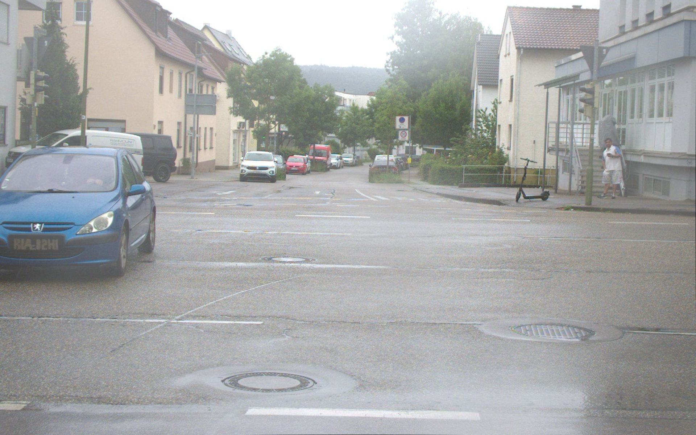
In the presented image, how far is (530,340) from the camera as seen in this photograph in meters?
11.1

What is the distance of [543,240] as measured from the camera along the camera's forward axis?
2017cm

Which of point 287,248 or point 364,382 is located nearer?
point 364,382

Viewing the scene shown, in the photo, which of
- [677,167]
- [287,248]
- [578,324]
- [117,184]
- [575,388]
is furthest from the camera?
[677,167]

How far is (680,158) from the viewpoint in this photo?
111 ft

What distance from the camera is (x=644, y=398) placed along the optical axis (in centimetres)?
873

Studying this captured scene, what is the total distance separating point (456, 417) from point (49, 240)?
24.3ft

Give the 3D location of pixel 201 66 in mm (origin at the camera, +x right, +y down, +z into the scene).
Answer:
(-8641, -8729, 74395)

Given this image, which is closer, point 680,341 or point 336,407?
point 336,407

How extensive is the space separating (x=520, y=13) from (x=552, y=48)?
5343mm

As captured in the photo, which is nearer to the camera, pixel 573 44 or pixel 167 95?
pixel 167 95

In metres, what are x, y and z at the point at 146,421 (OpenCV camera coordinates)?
(-1.26, 1.32, 7.90)

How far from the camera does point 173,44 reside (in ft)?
207

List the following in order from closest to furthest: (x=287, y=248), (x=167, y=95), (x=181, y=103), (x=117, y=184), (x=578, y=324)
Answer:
(x=578, y=324), (x=117, y=184), (x=287, y=248), (x=167, y=95), (x=181, y=103)

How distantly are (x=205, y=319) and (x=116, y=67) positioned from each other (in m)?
51.2

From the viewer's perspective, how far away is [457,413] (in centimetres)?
830

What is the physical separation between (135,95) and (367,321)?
2013 inches

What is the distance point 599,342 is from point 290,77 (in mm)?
61784

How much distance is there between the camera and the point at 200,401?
8530 millimetres

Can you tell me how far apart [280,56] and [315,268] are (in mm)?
58984

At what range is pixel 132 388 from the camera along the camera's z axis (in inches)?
353

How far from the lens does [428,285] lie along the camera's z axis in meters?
14.4

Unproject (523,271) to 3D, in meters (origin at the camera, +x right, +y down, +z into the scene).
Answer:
(2.32, 0.76, 16.21)
